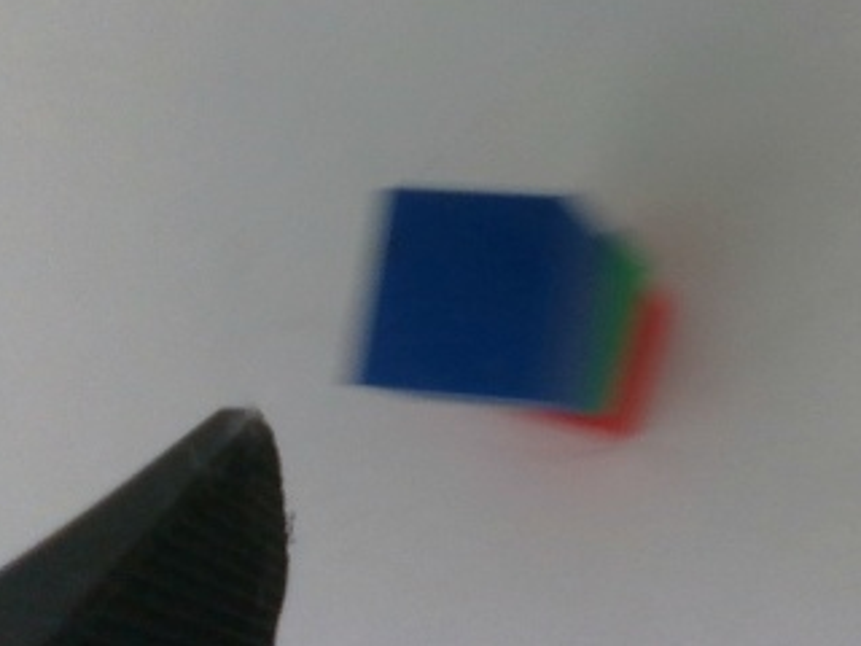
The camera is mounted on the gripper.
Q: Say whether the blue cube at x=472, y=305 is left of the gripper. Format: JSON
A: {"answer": true}
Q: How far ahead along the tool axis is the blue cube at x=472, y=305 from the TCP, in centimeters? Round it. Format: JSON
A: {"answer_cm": 17}
